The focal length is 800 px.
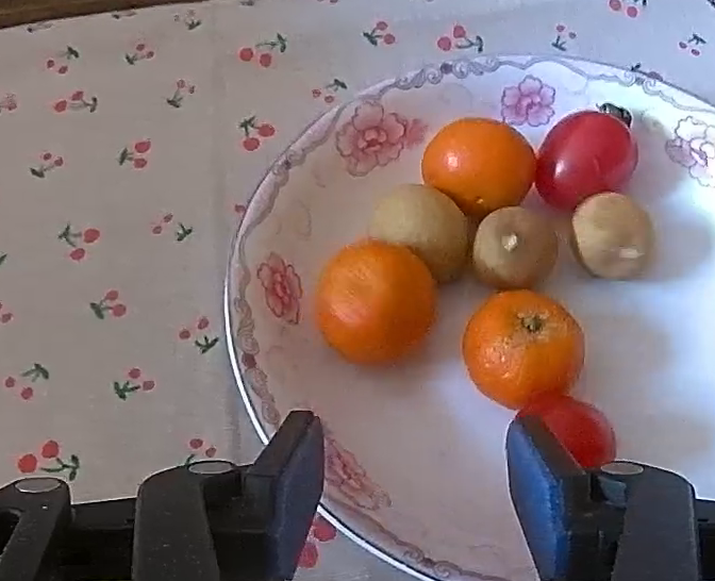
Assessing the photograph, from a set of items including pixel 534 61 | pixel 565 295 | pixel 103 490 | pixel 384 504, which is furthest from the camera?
pixel 534 61

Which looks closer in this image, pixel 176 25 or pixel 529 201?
pixel 529 201

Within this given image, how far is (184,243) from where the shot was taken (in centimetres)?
26.6

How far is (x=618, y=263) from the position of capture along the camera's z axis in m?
0.23

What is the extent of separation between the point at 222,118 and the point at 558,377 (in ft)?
0.55

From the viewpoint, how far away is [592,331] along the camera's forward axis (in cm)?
23.4

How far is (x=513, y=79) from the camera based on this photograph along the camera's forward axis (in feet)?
0.87

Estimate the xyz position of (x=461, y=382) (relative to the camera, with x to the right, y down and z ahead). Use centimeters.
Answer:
(3.0, 2.6, 22.7)

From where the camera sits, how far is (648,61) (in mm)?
314

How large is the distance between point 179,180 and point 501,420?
0.14m

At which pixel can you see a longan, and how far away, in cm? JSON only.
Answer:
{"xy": [611, 235], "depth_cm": 22.8}

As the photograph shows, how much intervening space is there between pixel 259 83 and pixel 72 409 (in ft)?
0.49

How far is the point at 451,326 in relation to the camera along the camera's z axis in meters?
0.23

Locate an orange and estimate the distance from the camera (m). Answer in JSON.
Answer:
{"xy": [376, 299], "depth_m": 0.215}

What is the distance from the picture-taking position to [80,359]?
0.786ft

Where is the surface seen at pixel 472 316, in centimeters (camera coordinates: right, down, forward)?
(3.2, 0.7, 21.8)

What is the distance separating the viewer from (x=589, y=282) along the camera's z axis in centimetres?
24.3

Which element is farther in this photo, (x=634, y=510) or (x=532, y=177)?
(x=532, y=177)

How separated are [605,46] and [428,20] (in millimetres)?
77
